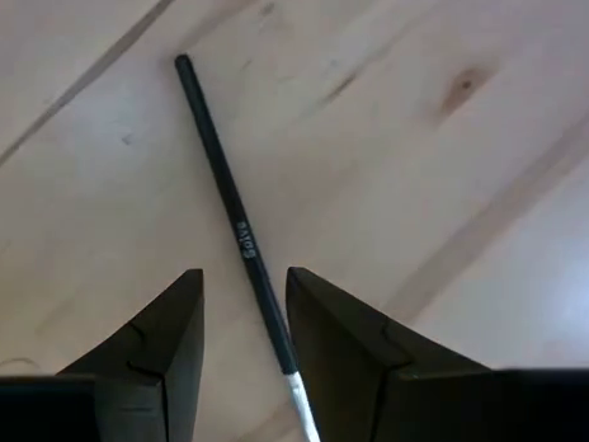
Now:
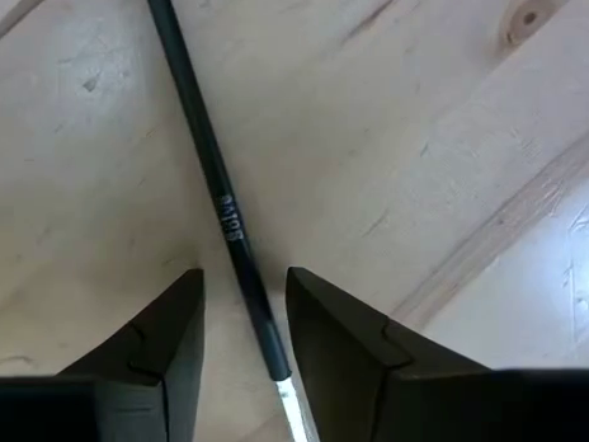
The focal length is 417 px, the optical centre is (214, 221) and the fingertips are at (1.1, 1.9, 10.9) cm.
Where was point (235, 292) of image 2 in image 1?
[250, 297]
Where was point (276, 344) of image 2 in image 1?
[285, 341]
